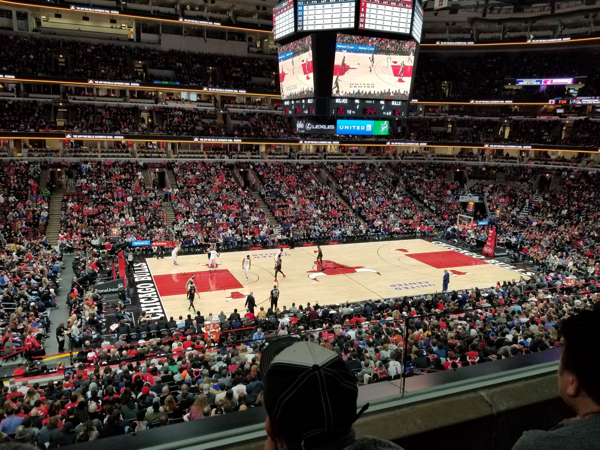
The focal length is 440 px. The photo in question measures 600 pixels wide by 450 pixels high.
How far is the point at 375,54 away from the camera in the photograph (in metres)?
19.9

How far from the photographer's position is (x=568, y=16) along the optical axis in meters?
45.9

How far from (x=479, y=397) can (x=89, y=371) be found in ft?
16.4

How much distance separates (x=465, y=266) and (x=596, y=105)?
3094cm

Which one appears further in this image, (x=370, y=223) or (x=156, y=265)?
(x=370, y=223)

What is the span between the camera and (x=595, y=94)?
41.7m

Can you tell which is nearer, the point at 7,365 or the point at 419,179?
the point at 7,365

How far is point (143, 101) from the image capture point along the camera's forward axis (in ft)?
140

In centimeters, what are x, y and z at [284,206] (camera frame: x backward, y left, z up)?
(-3553, 125, 153)

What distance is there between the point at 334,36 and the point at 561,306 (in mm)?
16966

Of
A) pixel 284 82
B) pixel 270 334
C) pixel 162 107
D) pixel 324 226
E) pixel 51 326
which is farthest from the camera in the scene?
pixel 162 107

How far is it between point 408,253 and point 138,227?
18.0m

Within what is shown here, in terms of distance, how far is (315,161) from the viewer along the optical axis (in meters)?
44.8

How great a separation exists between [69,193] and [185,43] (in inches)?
920

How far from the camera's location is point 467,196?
37.2m

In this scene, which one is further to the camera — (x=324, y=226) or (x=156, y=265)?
(x=324, y=226)

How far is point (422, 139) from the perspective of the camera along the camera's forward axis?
48.5m

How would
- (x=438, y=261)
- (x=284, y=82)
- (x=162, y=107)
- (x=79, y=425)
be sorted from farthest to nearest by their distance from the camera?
(x=162, y=107), (x=438, y=261), (x=284, y=82), (x=79, y=425)

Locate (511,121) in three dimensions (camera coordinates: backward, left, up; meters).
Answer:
(-49.94, -24.14, 11.83)

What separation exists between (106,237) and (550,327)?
27139mm

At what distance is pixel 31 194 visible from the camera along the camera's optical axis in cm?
3036

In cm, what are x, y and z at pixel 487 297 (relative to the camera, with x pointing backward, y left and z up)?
(-1428, -610, -236)

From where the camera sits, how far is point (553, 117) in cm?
4697
